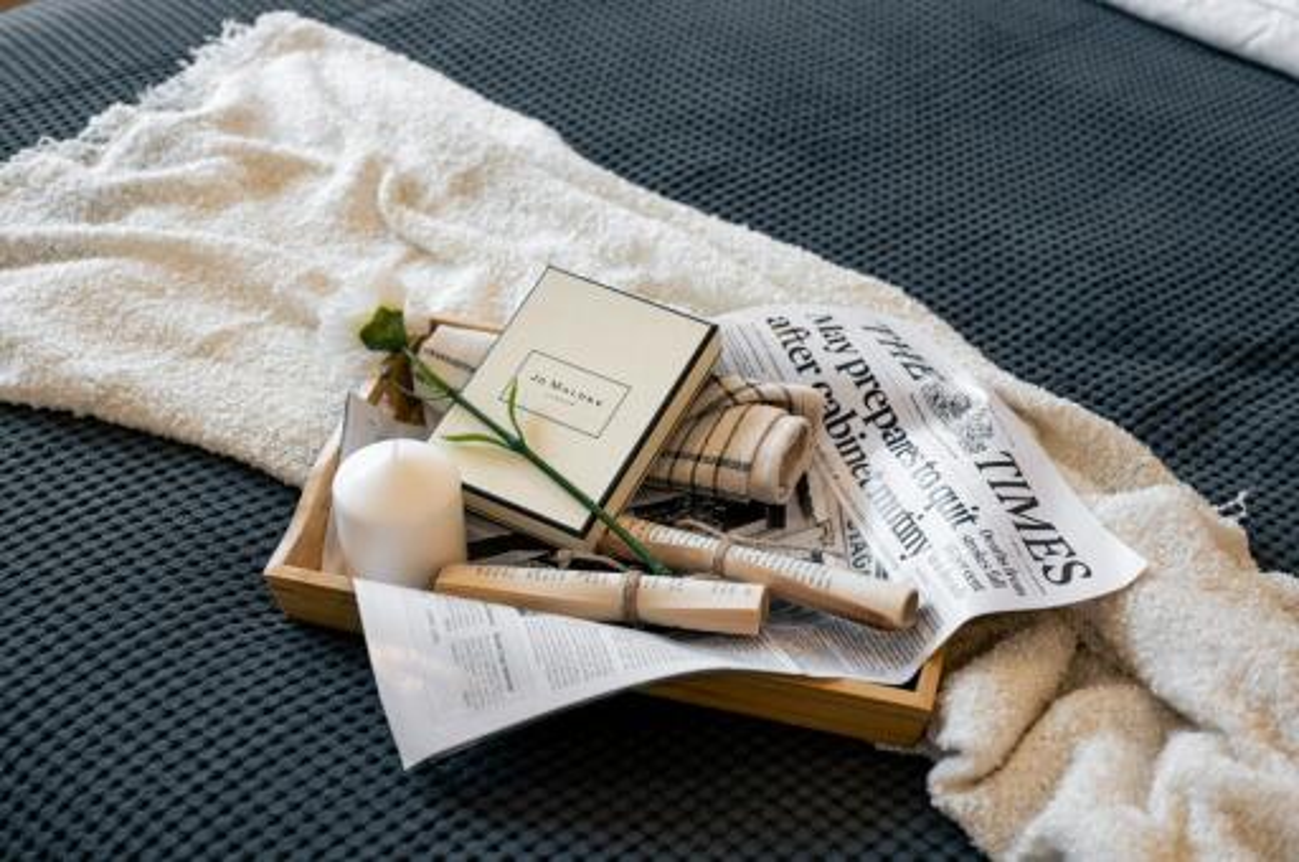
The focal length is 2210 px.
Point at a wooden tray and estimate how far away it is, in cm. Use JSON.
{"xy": [704, 688], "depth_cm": 125.5}
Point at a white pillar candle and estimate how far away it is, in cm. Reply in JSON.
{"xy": [399, 510], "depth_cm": 126.2}
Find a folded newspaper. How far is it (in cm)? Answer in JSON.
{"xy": [858, 513], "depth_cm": 135.2}
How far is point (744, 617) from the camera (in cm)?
124.5
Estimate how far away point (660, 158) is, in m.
1.69
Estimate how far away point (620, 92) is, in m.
1.76
